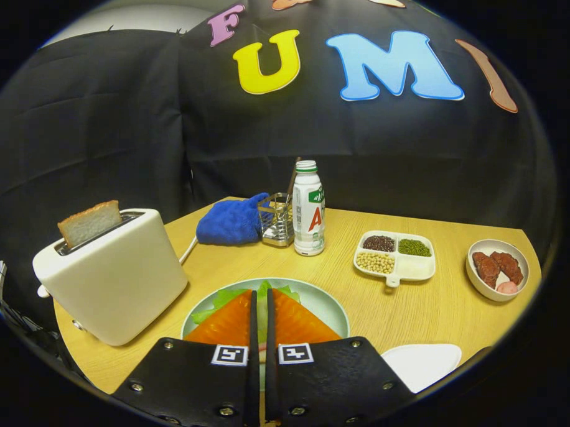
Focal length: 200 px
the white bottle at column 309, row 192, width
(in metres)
0.060 metres.
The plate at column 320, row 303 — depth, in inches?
9.6 inches.
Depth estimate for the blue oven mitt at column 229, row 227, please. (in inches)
18.4 inches.
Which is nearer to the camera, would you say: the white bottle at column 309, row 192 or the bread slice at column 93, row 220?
The bread slice.
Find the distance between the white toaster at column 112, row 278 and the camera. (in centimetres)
18.6 centimetres.
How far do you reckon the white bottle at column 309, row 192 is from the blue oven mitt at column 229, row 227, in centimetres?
21.2 centimetres.
